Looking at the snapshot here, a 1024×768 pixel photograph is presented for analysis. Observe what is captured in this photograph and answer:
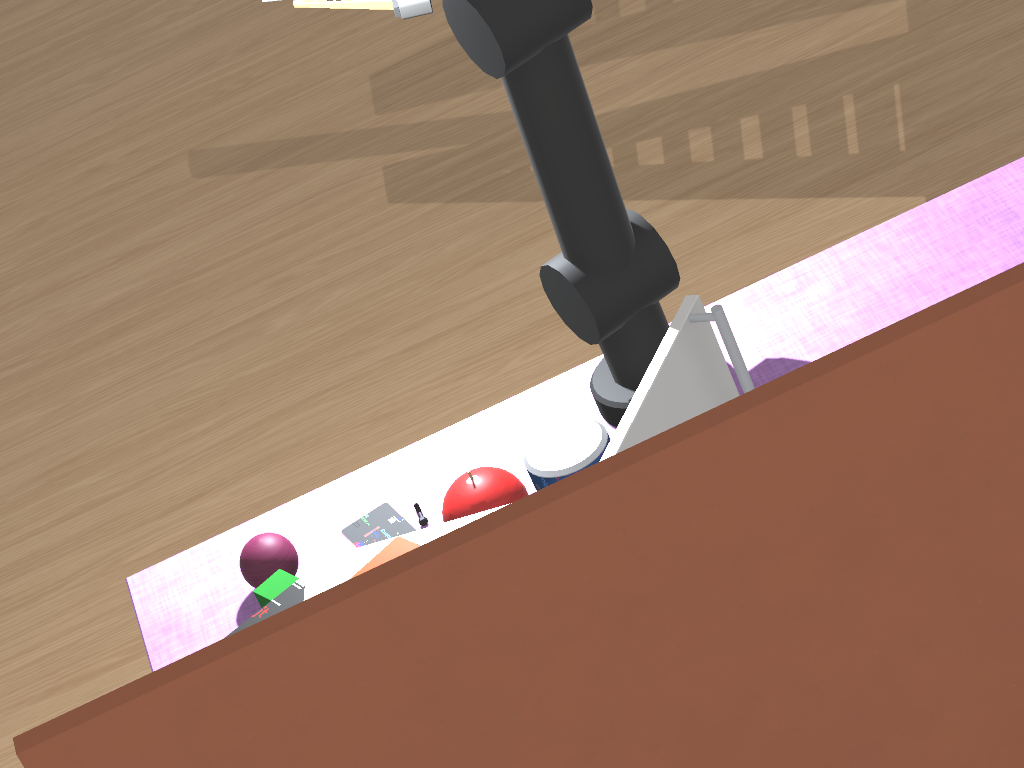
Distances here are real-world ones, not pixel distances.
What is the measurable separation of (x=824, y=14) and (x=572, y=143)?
263.7cm

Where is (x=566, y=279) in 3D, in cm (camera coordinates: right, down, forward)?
(5.1, -9.8, 314.1)

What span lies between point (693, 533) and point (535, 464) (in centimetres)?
83.6

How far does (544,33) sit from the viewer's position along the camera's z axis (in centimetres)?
295.2

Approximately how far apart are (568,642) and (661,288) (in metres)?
0.850

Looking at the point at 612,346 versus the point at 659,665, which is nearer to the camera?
the point at 659,665

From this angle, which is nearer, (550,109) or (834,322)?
(550,109)

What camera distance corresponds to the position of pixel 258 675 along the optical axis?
2.323m

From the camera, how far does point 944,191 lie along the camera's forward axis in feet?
16.606

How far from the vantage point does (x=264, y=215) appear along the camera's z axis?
18.844ft

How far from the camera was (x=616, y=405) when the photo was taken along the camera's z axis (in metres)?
3.220

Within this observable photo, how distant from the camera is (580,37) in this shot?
5.843 meters

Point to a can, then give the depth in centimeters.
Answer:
(565, 450), 318.7 centimeters

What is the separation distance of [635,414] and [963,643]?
0.585 m

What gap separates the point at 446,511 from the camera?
313.0cm

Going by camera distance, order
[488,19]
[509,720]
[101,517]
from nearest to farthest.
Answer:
[509,720] < [488,19] < [101,517]

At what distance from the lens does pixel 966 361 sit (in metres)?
2.345

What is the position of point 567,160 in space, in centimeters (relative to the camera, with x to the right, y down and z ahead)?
(5.1, -20.4, 305.2)
